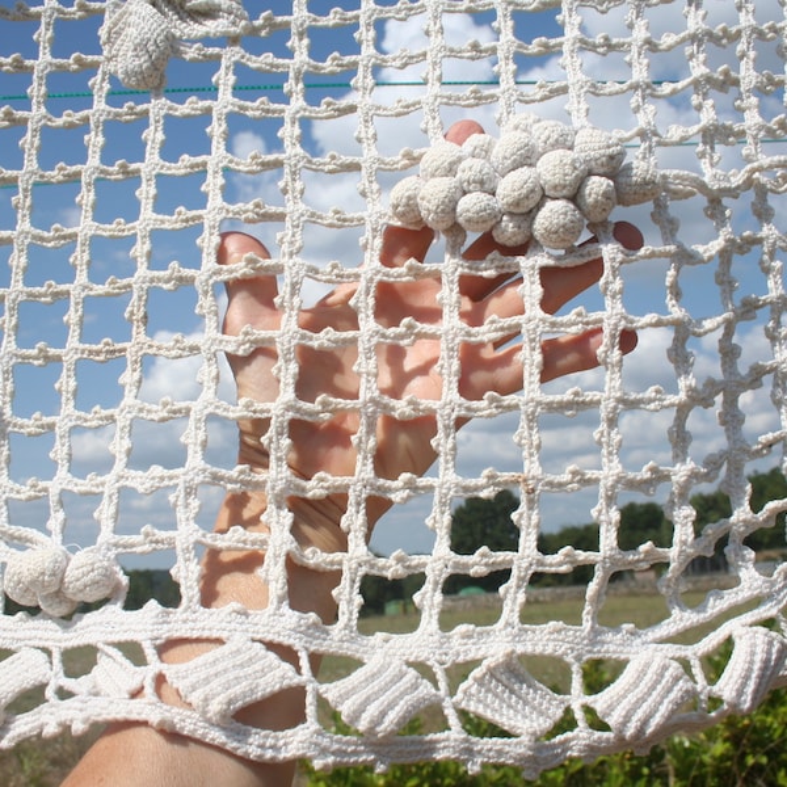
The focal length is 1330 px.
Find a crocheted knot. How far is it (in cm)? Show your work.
Position in the image: (525, 182)
Endpoints: (391, 193), (659, 175)
Apparent size = √((659 − 391)² + (193 − 175)²) = 269 px
Physical size ≈ 11.8 cm
Depth = focal length × physical size / apparent size = 1330 × 11.8 / 269 = 58.3 cm
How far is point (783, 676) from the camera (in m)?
0.588
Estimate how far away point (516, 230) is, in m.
0.585
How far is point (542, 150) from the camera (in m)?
0.590
